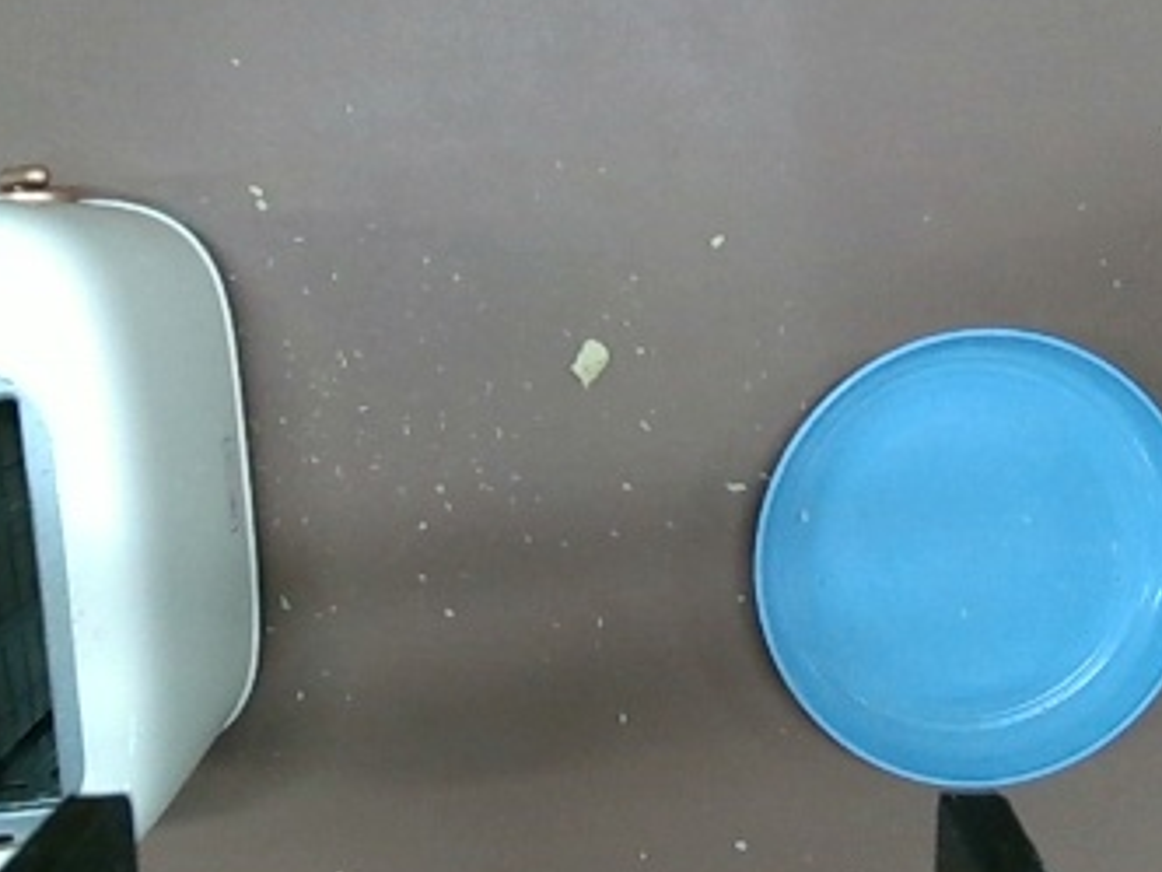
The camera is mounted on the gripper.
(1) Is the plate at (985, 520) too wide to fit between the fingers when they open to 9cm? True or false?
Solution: true
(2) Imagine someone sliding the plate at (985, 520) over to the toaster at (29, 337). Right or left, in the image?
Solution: left
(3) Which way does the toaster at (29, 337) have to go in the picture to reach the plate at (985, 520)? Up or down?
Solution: down
